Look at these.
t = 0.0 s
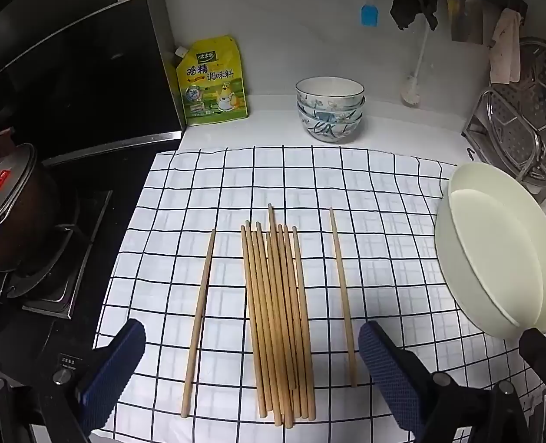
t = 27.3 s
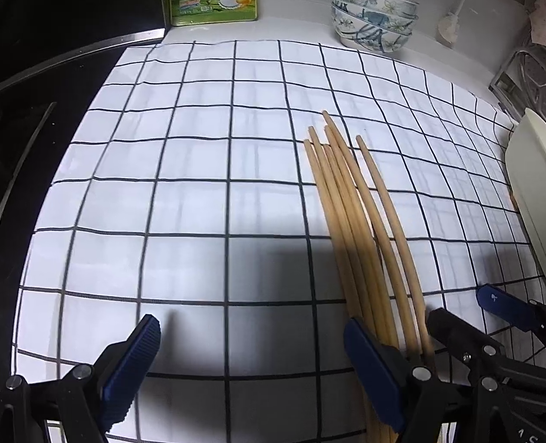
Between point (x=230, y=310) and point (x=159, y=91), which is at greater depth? Between point (x=230, y=310) and point (x=159, y=91), the more distant from the lens is point (x=159, y=91).
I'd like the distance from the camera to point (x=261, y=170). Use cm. Seen from the camera, point (x=261, y=170) lies at a depth of 17.8 cm.
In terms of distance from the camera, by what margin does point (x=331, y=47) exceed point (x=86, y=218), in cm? How much farther point (x=331, y=47) is than point (x=86, y=218) from the camera: 12.3 cm.
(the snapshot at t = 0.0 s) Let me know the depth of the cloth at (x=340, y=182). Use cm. The range from the camera to the cloth at (x=340, y=182) is 40.7 cm.
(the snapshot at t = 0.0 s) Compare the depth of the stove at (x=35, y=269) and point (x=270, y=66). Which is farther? Of the stove at (x=35, y=269) and point (x=270, y=66), the one sitting further away is point (x=270, y=66).
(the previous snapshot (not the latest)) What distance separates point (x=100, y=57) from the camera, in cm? The estimated depth of point (x=100, y=57) from the camera is 32.7 cm.
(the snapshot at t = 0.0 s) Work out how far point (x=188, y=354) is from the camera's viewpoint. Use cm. The distance between the camera and point (x=188, y=354) comes out to 25.8 cm.
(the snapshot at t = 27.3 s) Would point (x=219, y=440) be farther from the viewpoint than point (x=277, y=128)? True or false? false
